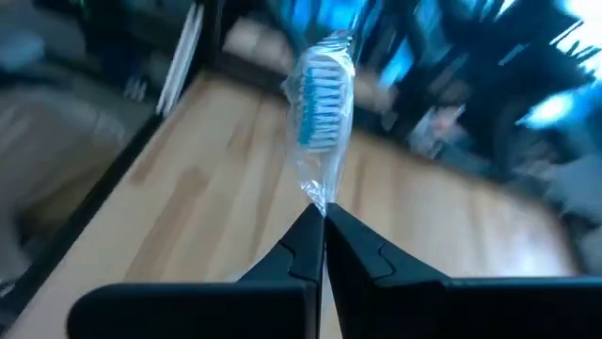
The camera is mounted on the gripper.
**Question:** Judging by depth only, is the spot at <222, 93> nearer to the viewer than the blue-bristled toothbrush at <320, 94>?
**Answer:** no

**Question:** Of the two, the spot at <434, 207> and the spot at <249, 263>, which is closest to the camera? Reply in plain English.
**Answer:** For the spot at <434, 207> versus the spot at <249, 263>, closer to the camera is the spot at <249, 263>.

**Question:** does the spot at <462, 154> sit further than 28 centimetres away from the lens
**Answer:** yes

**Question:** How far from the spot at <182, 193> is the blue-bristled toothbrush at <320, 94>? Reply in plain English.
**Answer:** Going straight from the blue-bristled toothbrush at <320, 94> to the spot at <182, 193> covers 31.9 centimetres.

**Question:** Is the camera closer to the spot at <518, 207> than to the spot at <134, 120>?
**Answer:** no

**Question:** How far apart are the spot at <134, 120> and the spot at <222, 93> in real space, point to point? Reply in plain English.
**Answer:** distance from the spot at <134, 120> to the spot at <222, 93> is roughly 14.3 centimetres

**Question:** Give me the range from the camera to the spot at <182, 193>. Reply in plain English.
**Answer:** The depth at the spot at <182, 193> is 38.4 centimetres.

